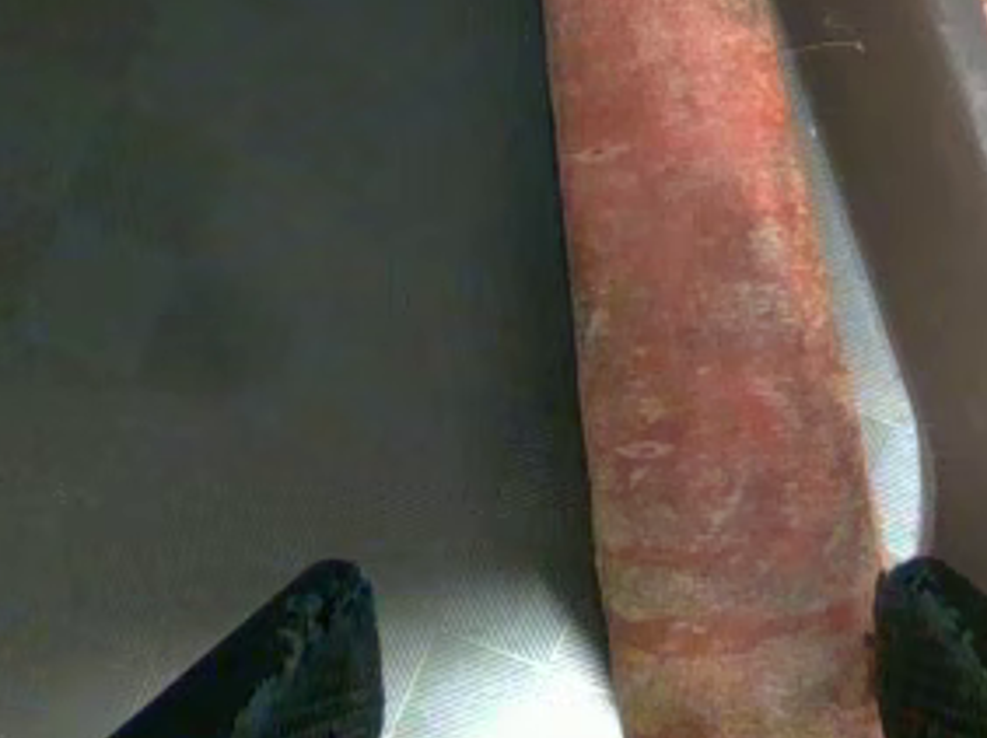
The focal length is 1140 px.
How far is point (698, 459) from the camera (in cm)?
9.5
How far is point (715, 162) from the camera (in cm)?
9.7
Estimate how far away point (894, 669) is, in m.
0.09
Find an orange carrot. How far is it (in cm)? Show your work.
Location: (736, 543)
Opposite edges: (567, 230), (811, 206)
Apparent size = sqrt((811 - 567)^2 + (230 - 206)^2) = 245 px
Real size: about 2.2 cm
Distance = focal length * real size / apparent size = 1140 * 2.2 / 245 = 10.2 cm
